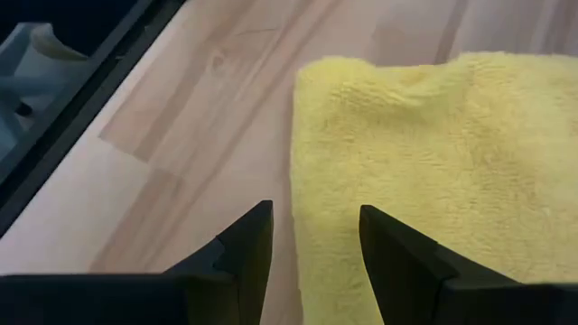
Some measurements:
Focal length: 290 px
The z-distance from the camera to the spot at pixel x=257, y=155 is 13.8 cm.
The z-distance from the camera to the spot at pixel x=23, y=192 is 12.2 cm.
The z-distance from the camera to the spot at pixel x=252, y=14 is 15.8 cm.
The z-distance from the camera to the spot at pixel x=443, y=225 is 12.3 cm.
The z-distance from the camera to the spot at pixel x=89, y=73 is 13.9 cm.
